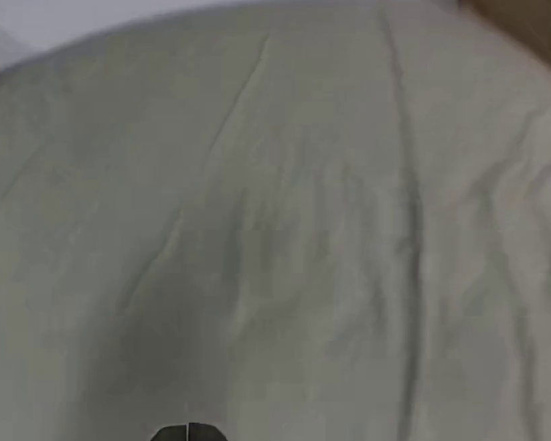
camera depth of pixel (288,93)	50.9 centimeters
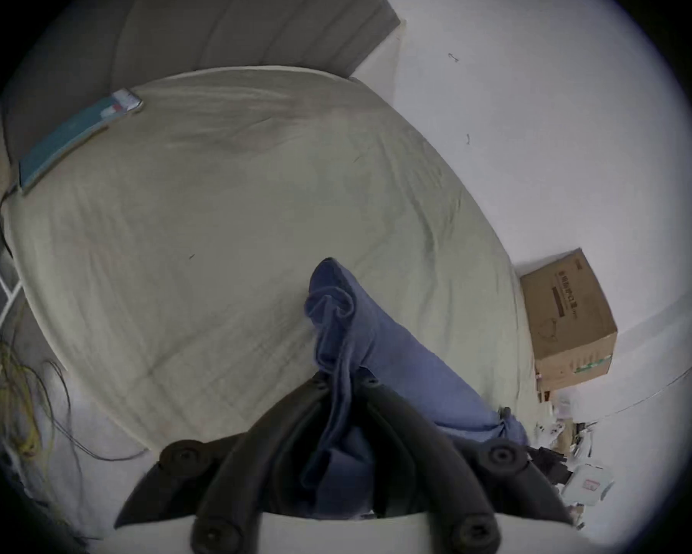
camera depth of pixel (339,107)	38.6 centimeters
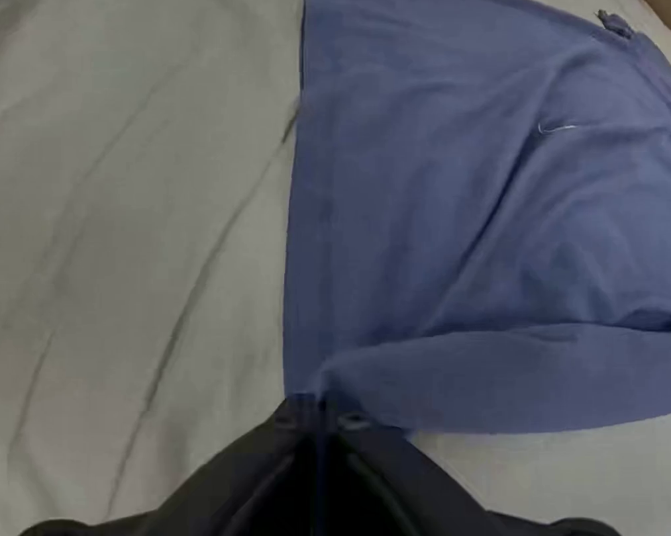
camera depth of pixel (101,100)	19.6 centimeters
